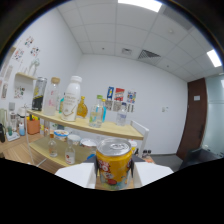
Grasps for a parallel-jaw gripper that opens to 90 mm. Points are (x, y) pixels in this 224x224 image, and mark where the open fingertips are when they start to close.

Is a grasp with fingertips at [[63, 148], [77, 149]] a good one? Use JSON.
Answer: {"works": true}

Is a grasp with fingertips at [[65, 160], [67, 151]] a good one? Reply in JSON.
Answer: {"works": false, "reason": "misses"}

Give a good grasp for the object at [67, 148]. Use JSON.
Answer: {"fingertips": [[64, 147], [76, 149]]}

